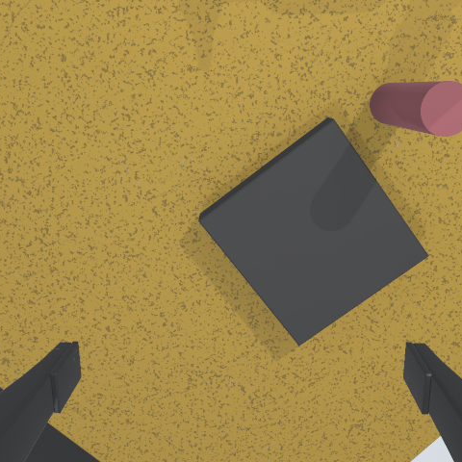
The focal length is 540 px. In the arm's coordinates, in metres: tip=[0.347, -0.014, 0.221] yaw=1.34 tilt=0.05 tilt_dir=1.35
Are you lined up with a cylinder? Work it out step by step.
Cylinder: pixel (423, 106)
Going straight down, the gripper lands at: (232, 224)
Offset right in the image ≈ 0.082 m
Offset up in the image ≈ 0.067 m
Image right, in the arm's axes = (cos(yaw), sin(yaw)) = (cos(1.34), sin(1.34)) = (0.229, 0.973)
Image up, in the arm's axes = (-sin(yaw), cos(yaw)) = (-0.973, 0.229)
Move = offset right × image right + offset up × image up = 0.082 × (0.229, 0.973) + 0.067 × (-0.973, 0.229) = (-0.046, 0.095) m
Target = tip + move = (0.347, -0.014) + (-0.046, 0.095) = (0.301, 0.081) m
Distance to move = √((-0.046)² + 0.095²) = 0.106 m
Lined up (within 0.02 m)? 0.106 ≥ 0.02, so no
